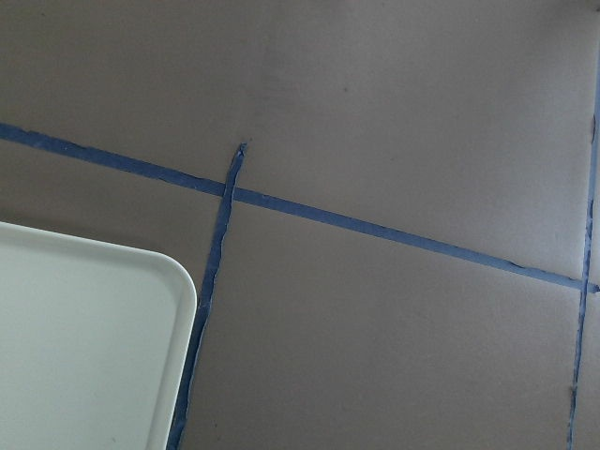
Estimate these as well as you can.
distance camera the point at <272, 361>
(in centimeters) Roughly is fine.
Estimated at 33 cm.
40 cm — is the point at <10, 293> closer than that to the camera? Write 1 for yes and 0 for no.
1
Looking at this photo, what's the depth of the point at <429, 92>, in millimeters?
Maybe 403 mm.
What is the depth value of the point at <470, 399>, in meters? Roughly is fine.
Maybe 0.40 m.
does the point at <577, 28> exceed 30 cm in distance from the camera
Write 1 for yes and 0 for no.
1
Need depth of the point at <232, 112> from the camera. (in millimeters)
Roughly 327 mm.
